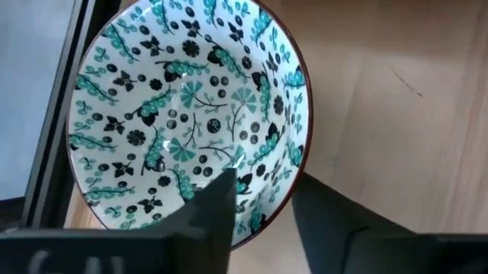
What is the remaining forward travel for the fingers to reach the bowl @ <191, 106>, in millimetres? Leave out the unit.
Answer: 44
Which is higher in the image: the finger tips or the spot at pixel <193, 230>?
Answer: The finger tips.
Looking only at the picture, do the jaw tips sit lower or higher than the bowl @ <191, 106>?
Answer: Lower.
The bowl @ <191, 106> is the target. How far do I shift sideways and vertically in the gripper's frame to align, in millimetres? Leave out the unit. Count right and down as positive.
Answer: -42, -24
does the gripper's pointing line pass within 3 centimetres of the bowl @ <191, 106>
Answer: No.
